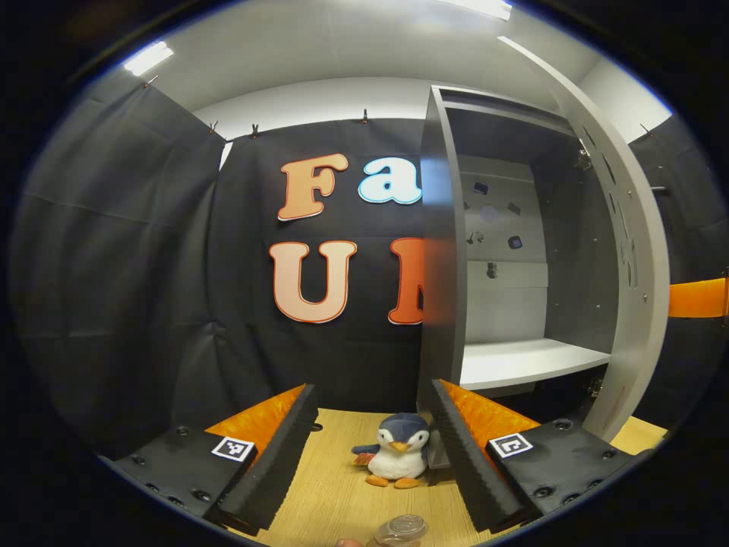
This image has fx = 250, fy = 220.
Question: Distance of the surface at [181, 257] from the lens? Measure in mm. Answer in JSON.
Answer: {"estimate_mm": 673}

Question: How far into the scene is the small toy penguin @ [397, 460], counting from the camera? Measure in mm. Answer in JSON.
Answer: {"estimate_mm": 345}

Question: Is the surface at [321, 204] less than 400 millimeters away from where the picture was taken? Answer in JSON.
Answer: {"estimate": false}

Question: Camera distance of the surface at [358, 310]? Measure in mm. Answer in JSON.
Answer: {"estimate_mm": 758}

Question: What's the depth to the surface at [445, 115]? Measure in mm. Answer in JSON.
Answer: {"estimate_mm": 337}

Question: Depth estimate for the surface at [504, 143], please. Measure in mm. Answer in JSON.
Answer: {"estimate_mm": 488}

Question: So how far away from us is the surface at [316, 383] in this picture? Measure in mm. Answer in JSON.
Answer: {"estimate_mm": 766}

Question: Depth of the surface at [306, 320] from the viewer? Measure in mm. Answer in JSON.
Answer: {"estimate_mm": 780}

